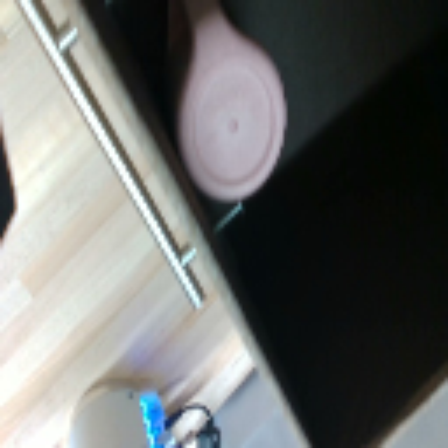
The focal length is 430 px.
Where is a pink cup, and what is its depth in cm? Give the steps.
Pixel: (232, 110)
Edges: (180, 105), (285, 105)
Apparent size = 285 - 180 = 105 px
Real size ≈ 6.8 cm
Distance = focal length · real size / apparent size = 430 · 6.8 / 105 = 27.8 cm
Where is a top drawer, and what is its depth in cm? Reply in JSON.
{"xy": [351, 264], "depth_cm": 36.2}
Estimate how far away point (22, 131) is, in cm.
56.1
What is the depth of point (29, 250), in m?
0.614
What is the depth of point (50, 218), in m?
0.611
